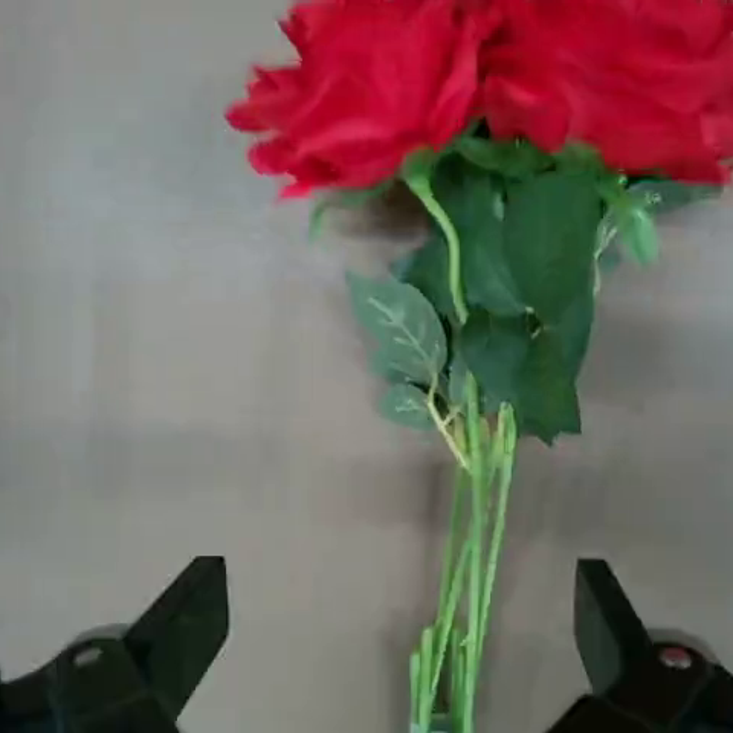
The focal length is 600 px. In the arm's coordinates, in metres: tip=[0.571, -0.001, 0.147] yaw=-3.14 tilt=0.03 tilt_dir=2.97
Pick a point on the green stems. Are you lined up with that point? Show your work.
Green stems: pixel (466, 613)
Where the gripper would land: (415, 437)
Offset right in the picture: about 0.025 m
Offset up in the picture: about -0.092 m
Picture right, in the arm's axes = (cos(yaw), sin(yaw)) = (cos(-3.14), sin(-3.14)) = (-1.000, -0.002)
Picture up, in the arm's axes = (-sin(yaw), cos(yaw)) = (0.002, -1.000)
Move = offset right * picture right + offset up * picture up = 0.025 * (-1.000, -0.002) + (-0.092) * (0.002, -1.000) = (-0.025, 0.092) m
New position = tip + move = (0.571, -0.001) + (-0.025, 0.092) = (0.546, 0.091) m
Length of the move = sqrt((-0.025)^2 + 0.092^2) = 0.095 m
Lined up (within 0.02 m)? 0.095 >= 0.02, so no
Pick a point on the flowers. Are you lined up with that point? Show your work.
Flowers: pixel (504, 92)
Where the gripper would land: (415, 437)
Offset right in the picture: about 0.030 m
Offset up in the picture: about 0.132 m
Picture right, in the arm's axes = (cos(yaw), sin(yaw)) = (cos(-3.14), sin(-3.14)) = (-1.000, -0.002)
Picture up, in the arm's axes = (-sin(yaw), cos(yaw)) = (0.002, -1.000)
Move = offset right * picture right + offset up * picture up = 0.030 * (-1.000, -0.002) + 0.132 * (0.002, -1.000) = (-0.030, -0.132) m
New position = tip + move = (0.571, -0.001) + (-0.030, -0.132) = (0.541, -0.133) m
Length of the move = sqrt((-0.030)^2 + (-0.132)^2) = 0.135 m
Lined up (within 0.02 m)? 0.135 >= 0.02, so no
